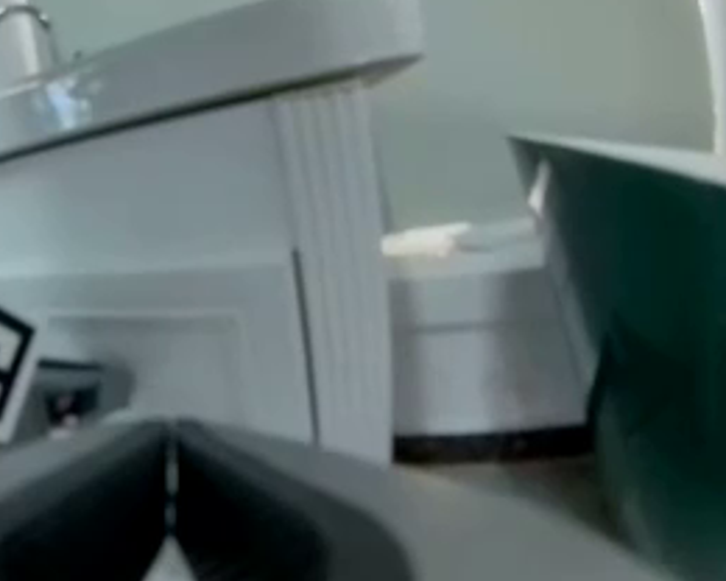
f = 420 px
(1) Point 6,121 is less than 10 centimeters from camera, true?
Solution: no
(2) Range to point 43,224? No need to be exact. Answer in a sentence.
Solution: It's about 24 centimeters away.
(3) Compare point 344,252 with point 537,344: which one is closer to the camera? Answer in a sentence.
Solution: That would be point 344,252.
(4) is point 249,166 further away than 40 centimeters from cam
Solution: no
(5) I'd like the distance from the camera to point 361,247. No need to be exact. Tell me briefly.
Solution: Around 25 centimeters.
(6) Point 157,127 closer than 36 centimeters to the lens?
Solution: yes
